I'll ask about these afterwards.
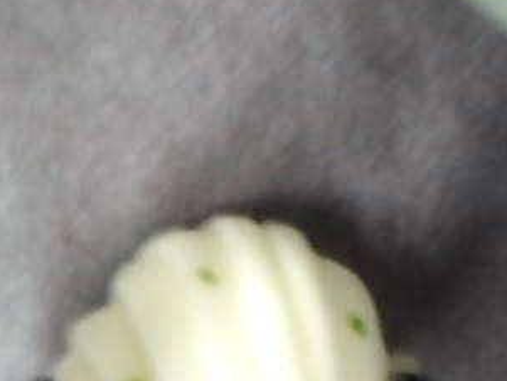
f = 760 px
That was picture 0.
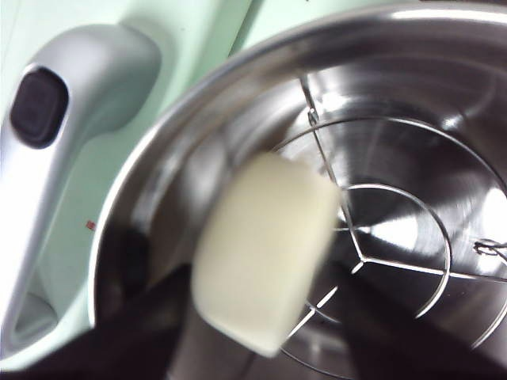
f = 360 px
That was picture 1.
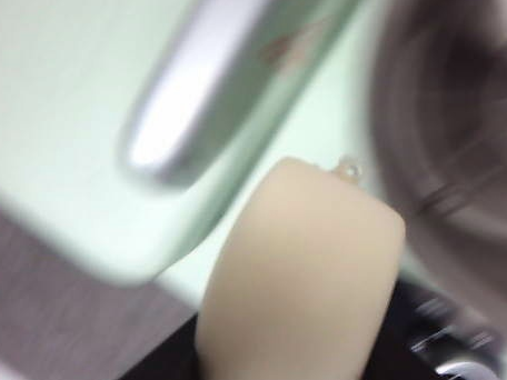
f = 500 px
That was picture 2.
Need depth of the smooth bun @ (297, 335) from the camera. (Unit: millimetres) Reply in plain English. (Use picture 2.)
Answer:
Looks like 83 mm.
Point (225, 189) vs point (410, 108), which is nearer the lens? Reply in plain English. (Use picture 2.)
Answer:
Point (410, 108), it seems.
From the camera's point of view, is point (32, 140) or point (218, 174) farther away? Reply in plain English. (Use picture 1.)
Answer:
I think point (218, 174).
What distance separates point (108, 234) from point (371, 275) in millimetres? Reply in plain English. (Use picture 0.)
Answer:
About 45 mm, straight-line.
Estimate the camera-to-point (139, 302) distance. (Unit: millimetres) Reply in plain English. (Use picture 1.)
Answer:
It's roughly 93 mm from the lens.
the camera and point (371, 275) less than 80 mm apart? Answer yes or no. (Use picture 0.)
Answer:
No.
